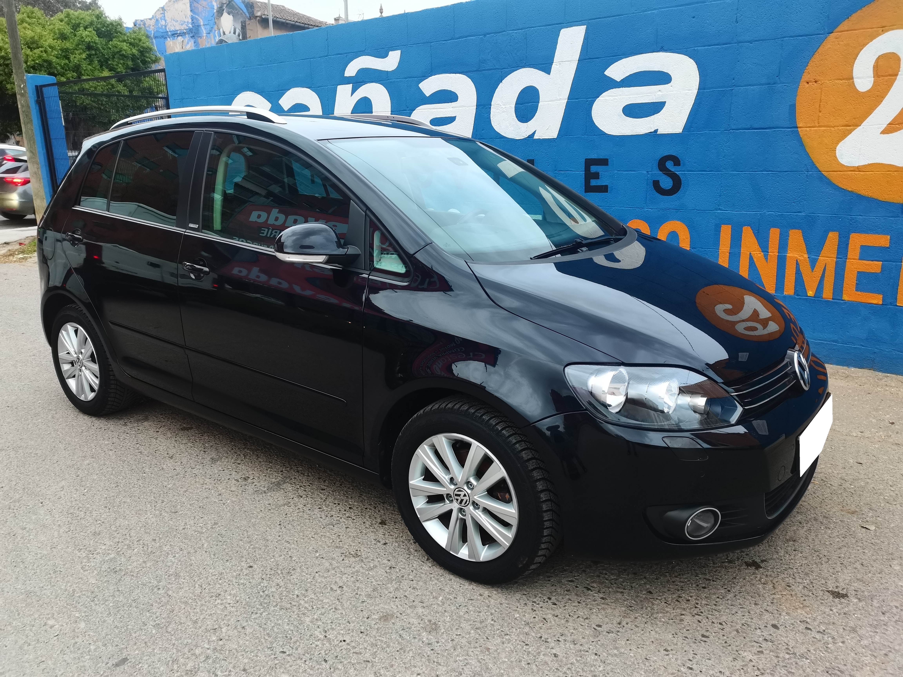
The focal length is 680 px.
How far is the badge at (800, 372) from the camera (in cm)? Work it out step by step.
Edge pixels: (788, 349), (809, 388)
Physical span ~ 15.1 cm
Span in pixels = sqrt((809 - 788)**2 + (388 - 349)**2) = 44 px
Depth = focal length * physical span / span in pixels = 680 * 15.1 / 44 = 233.4 cm
